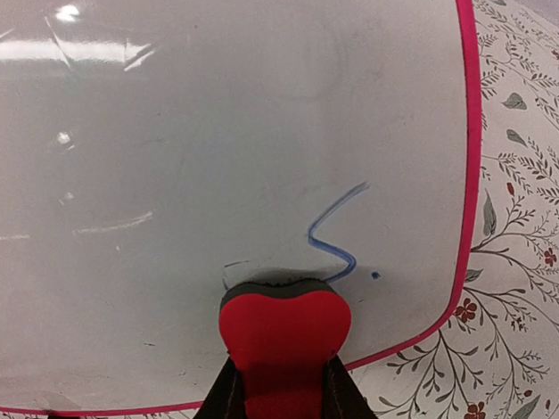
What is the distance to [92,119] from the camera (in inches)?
2.51

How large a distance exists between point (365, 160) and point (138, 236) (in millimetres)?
68

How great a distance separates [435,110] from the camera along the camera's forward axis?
3.07 inches

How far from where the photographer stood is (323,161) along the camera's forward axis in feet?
0.26

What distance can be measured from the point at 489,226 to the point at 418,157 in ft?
0.45

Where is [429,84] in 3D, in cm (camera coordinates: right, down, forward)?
(4.2, -3.5, 7.4)

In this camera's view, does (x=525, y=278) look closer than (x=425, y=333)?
No

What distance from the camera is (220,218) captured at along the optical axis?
0.273ft

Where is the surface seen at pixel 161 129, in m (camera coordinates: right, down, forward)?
(-0.029, -0.019, 0.069)

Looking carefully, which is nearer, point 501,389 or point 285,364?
point 285,364

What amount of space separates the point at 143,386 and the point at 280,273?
9.5 centimetres

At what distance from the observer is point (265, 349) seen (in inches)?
3.13

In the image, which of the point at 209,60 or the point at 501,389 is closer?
the point at 209,60

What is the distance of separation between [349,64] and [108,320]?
0.12m

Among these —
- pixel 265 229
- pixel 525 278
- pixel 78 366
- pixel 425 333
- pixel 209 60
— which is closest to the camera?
pixel 209 60

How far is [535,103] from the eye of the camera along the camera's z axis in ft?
0.65

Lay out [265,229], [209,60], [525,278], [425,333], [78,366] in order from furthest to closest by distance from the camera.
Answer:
[525,278]
[425,333]
[78,366]
[265,229]
[209,60]

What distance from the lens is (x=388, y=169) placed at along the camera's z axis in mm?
85

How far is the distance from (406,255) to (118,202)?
3.78 inches

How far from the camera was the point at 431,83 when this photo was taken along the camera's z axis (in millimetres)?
74

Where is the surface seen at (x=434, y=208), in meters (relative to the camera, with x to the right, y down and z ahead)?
(0.053, 0.000, 0.095)

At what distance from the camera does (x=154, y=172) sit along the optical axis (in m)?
0.07

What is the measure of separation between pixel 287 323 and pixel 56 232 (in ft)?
0.24
